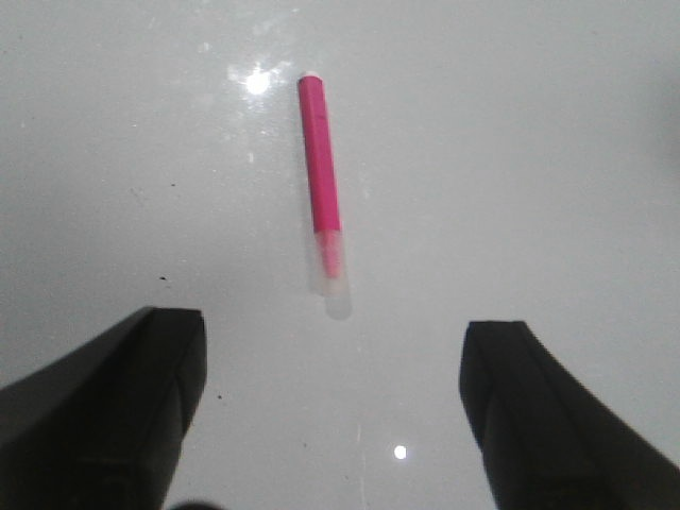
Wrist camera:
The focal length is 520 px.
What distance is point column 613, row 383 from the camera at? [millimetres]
about 285 mm

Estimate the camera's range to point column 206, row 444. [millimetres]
about 275 mm

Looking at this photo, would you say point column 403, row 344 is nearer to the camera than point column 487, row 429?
no

